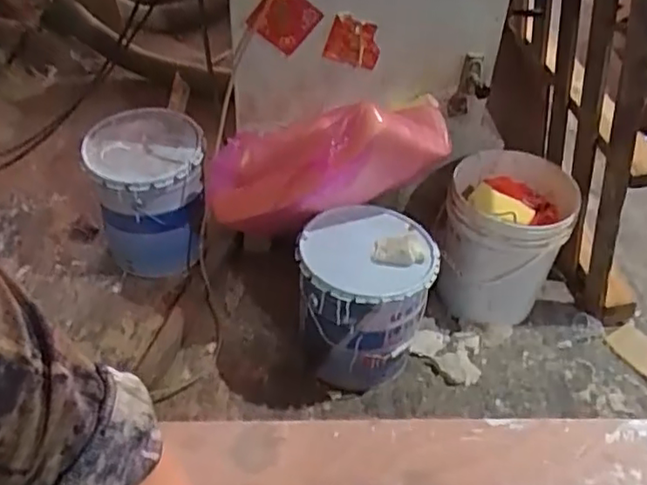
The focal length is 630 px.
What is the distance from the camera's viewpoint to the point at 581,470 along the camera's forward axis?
0.58m

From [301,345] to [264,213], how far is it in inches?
14.82

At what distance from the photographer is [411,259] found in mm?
1344

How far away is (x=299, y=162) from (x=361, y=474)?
34.28 inches

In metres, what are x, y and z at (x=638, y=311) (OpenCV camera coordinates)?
(0.847, 0.186, 1.697)

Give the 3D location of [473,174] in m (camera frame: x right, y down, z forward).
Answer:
(0.381, -0.172, 1.610)

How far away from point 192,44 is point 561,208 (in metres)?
1.87

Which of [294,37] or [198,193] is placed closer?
[294,37]

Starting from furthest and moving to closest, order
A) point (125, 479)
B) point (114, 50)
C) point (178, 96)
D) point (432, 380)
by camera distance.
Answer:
point (114, 50) > point (178, 96) > point (432, 380) > point (125, 479)

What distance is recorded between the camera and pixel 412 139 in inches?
51.84

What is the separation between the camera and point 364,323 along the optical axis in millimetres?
1299

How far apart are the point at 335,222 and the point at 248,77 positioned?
415 millimetres

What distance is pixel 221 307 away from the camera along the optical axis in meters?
1.66

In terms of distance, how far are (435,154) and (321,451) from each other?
0.90 m

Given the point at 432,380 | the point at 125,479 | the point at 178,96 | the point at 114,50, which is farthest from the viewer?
the point at 114,50

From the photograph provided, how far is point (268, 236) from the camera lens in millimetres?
1622

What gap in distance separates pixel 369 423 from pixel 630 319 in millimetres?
1241

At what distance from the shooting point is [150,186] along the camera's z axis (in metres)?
1.56

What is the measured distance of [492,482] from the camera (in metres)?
0.57

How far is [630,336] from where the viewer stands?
1607 millimetres

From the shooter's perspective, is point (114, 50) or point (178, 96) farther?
point (114, 50)

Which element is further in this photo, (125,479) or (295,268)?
(295,268)

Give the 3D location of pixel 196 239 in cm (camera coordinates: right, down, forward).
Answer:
(-34.0, -0.8, 169.0)
